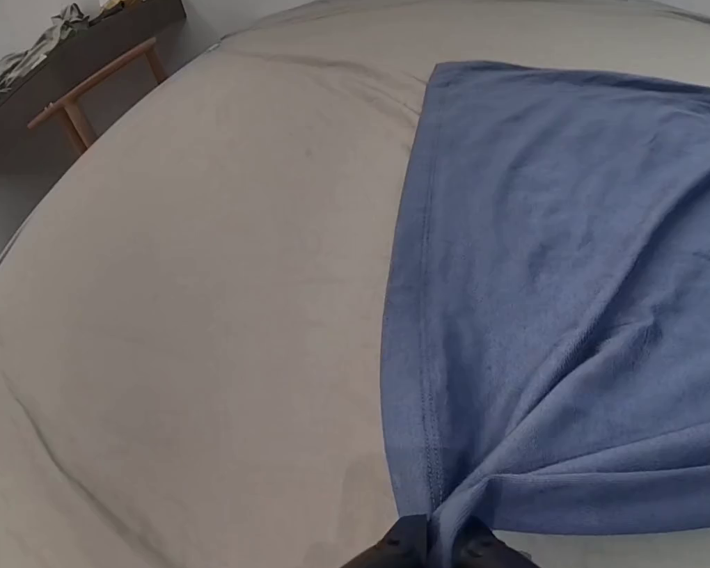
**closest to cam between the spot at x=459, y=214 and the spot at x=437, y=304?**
spot at x=437, y=304

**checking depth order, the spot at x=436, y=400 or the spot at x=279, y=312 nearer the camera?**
spot at x=436, y=400

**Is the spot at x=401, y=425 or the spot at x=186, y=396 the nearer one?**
spot at x=401, y=425

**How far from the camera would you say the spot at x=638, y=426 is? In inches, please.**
4.9

